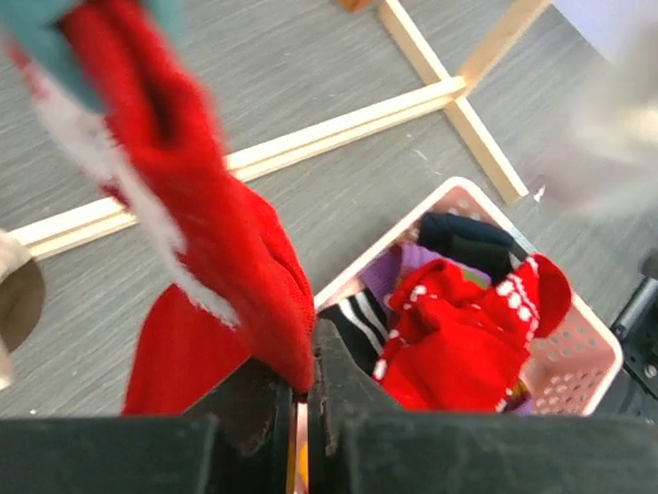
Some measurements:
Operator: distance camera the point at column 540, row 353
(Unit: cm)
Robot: Looks like 52.0cm.
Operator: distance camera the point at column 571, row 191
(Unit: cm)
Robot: Looks like 65.5cm.
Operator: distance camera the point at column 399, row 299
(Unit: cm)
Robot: Looks like 43.8cm.
